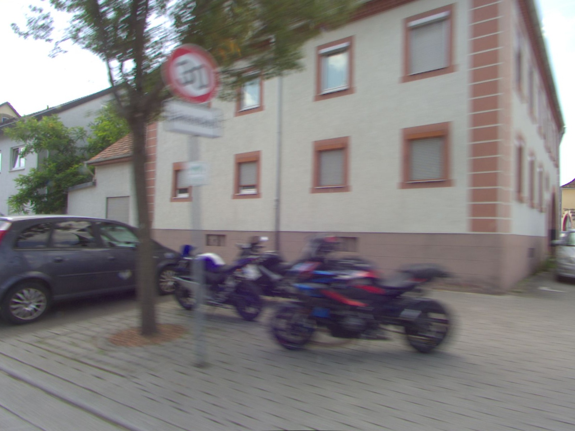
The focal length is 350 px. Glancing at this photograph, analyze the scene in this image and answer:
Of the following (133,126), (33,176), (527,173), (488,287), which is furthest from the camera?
(33,176)

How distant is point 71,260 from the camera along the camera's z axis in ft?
19.7

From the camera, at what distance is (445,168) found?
318 inches

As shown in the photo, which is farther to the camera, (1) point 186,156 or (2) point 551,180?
(2) point 551,180

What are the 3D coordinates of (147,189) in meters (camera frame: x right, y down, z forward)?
(-1.91, -0.34, 4.92)

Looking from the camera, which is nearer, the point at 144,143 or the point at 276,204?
the point at 144,143

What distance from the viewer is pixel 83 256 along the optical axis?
6156 mm

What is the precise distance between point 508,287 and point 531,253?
4.29m

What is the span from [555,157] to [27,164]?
2881 centimetres

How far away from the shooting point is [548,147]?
13.9 m

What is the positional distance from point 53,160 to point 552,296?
21084 millimetres

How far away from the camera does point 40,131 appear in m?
18.6

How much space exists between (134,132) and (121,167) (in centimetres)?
1207

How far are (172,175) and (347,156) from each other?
7.48 metres

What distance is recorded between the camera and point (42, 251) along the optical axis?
18.6 feet

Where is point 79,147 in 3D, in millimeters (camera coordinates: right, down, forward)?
(-12609, -3995, 22041)

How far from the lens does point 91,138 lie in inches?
786

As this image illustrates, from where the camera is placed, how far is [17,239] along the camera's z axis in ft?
17.9

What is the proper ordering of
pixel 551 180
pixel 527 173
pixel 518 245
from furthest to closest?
pixel 551 180 > pixel 527 173 > pixel 518 245

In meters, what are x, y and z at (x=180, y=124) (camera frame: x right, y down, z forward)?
(-1.10, -0.90, 3.69)

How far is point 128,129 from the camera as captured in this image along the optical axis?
15.6 ft

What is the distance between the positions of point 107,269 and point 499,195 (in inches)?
315

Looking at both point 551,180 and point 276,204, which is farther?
point 551,180
